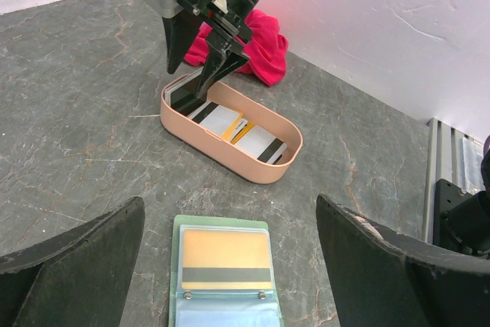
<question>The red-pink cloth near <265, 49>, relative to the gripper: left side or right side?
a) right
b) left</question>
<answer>a) right</answer>
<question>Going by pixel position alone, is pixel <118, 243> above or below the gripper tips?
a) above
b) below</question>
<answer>b) below</answer>
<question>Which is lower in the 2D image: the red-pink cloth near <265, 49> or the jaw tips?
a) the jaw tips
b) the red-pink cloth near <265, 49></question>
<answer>a) the jaw tips</answer>
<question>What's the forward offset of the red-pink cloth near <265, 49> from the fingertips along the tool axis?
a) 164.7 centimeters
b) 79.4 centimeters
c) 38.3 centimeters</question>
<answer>c) 38.3 centimeters</answer>
